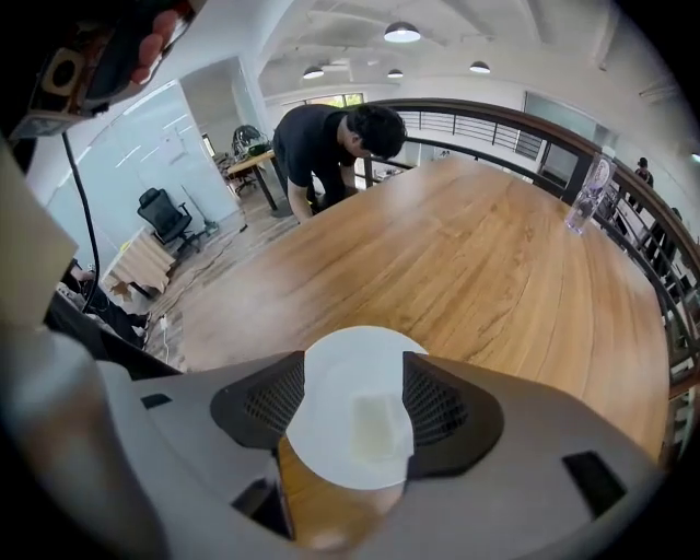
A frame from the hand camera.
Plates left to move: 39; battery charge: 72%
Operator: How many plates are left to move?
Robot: There are 39 plates left to move.
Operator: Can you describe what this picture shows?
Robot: A gripper holds a white plate over a wooden table in an open office-like room, with a person in dark clothes bending down beyond the table and a clear bottle standing near the railing.
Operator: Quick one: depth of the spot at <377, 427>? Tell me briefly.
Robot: Depth: 0.114 meters.
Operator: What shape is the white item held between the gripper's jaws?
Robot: It is round, like a disc.
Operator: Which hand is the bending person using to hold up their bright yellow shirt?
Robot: The bending person's shirt is not bright yellow; it is a dark, nearly black colour.
